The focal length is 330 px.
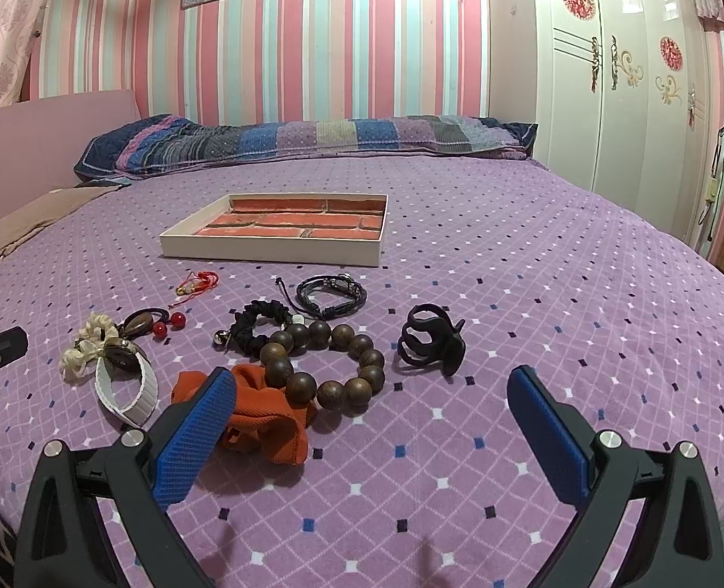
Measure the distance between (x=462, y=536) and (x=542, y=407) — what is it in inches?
4.80

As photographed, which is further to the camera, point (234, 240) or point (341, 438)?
point (234, 240)

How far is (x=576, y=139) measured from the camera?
1.20 meters

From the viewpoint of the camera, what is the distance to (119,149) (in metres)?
1.20

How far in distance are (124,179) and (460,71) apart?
1.89 metres

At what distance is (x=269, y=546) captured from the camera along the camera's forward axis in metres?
0.14

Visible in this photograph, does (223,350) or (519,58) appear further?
(519,58)

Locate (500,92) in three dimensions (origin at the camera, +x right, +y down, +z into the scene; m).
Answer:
(0.778, -1.128, 1.480)

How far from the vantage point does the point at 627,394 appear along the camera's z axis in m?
0.19

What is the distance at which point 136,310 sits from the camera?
0.31 meters

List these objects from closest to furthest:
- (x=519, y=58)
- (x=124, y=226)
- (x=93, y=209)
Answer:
(x=124, y=226)
(x=93, y=209)
(x=519, y=58)

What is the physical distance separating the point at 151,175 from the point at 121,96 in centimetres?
94.3

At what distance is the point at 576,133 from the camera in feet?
3.89

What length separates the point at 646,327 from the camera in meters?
0.26

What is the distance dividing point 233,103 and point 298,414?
79.37 inches

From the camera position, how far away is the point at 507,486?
16.5 centimetres

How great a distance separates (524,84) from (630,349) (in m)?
1.52

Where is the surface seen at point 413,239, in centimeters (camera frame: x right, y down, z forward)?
(7.7, -8.2, 48.8)

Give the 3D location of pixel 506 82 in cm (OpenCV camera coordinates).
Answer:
(77.9, -113.7, 138.3)

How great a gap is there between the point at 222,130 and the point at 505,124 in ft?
4.88

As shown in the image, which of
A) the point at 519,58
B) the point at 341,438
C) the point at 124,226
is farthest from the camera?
the point at 519,58

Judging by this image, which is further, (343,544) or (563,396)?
(563,396)

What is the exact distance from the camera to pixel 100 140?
115.7 cm
